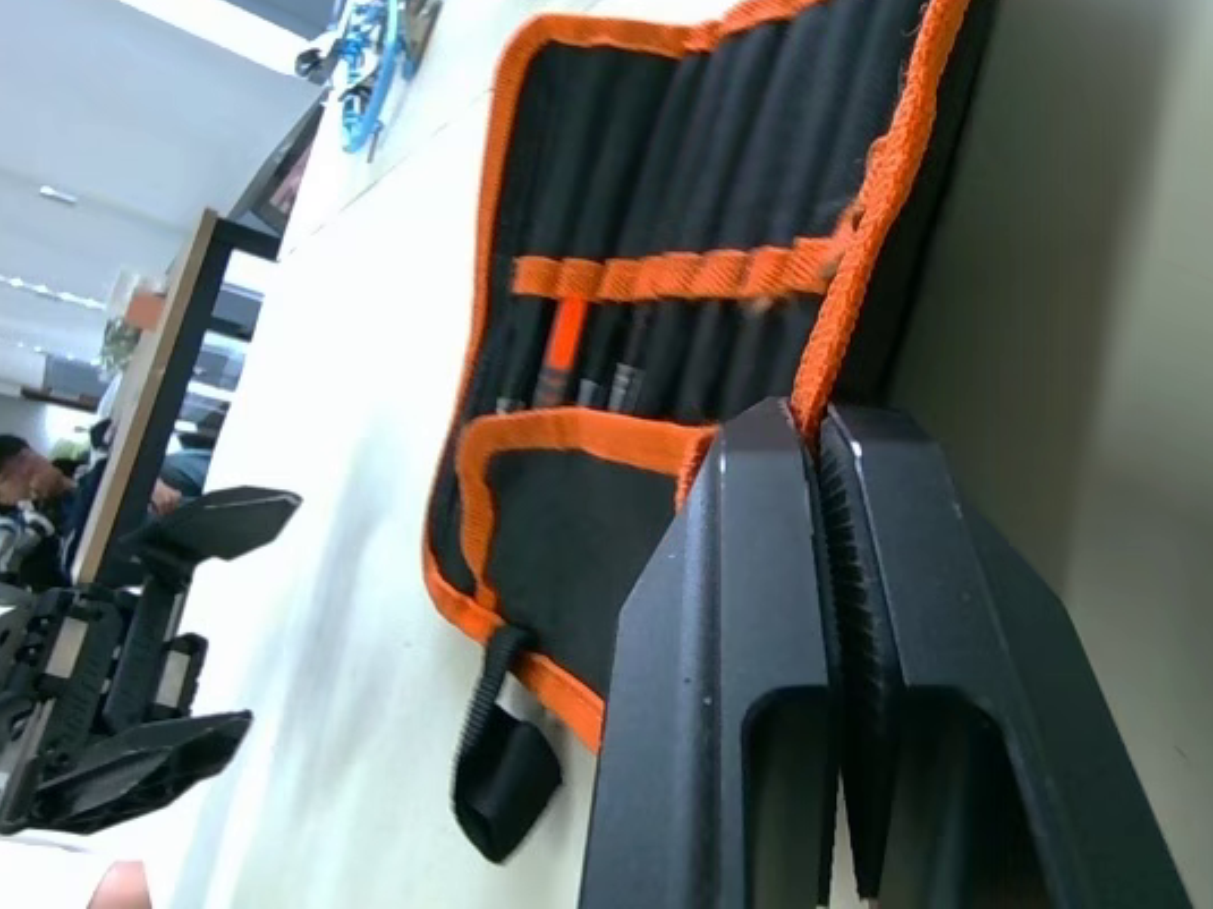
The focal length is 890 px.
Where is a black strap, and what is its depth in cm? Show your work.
Position in the image: (504, 774)
Edge pixels: (464, 732), (556, 757)
Size in pixels = √((556 - 464)² + (757 - 732)²) = 95 px
Actual size ≈ 2.1 cm
Distance from the camera = focal length · actual size / size in pixels = 890 · 2.1 / 95 = 19.7 cm
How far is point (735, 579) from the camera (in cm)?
6.4
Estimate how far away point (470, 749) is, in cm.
18.7
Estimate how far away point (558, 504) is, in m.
0.200
